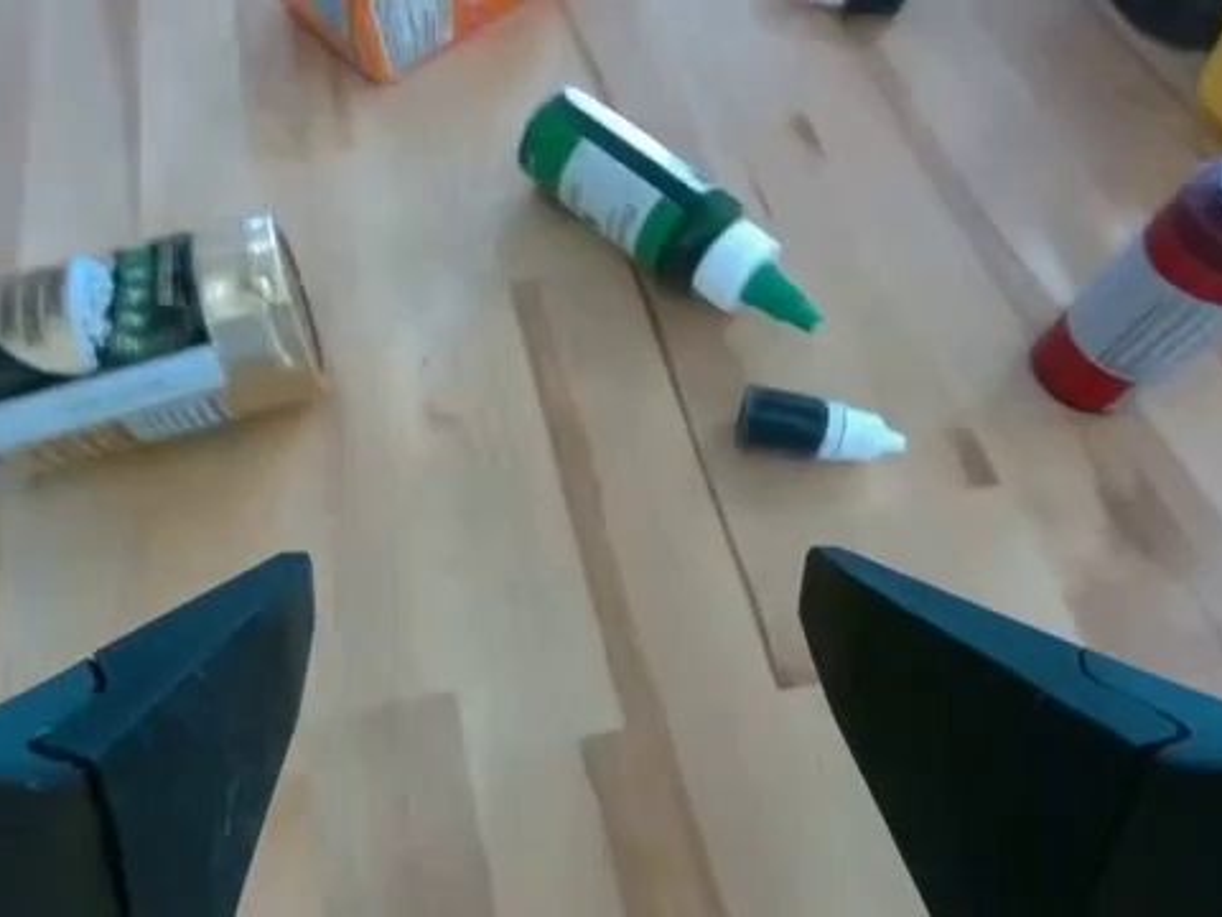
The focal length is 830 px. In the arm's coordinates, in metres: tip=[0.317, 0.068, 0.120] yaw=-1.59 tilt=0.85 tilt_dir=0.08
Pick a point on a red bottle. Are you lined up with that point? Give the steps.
Red bottle: at (1167, 268)
Where the gripper would land if lowered vertically: (590, 742)
Offset right in the image ≈ 0.155 m
Offset up in the image ≈ 0.106 m
Image right, in the arm's axes = (cos(yaw), sin(yaw)) = (cos(-1.59), sin(-1.59)) = (-0.019, -1.000)
Image up, in the arm's axes = (-sin(yaw), cos(yaw)) = (1.000, -0.019)
Move = offset right × image right + offset up × image up = 0.155 × (-0.019, -1.000) + 0.106 × (1.000, -0.019) = (0.103, -0.157) m
New position = tip + move = (0.317, 0.068) + (0.103, -0.157) = (0.420, -0.089) m
Distance to move = √(0.103² + (-0.157)²) = 0.188 m
Lined up (within 0.02 m)? 0.188 ≥ 0.02, so no
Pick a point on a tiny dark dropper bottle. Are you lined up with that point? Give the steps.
Tiny dark dropper bottle: at (810, 426)
Where the gripper would land if lowered vertically: (590, 742)
Offset right in the image ≈ 0.069 m
Offset up in the image ≈ 0.086 m
Image right, in the arm's axes = (cos(yaw), sin(yaw)) = (cos(-1.59), sin(-1.59)) = (-0.019, -1.000)
Image up, in the arm's axes = (-sin(yaw), cos(yaw)) = (1.000, -0.019)
Move = offset right × image right + offset up × image up = 0.069 × (-0.019, -1.000) + 0.086 × (1.000, -0.019) = (0.085, -0.071) m
New position = tip + move = (0.317, 0.068) + (0.085, -0.071) = (0.402, -0.003) m
Distance to move = √(0.085² + (-0.071)²) = 0.111 m
Lined up (within 0.02 m)? 0.111 ≥ 0.02, so no
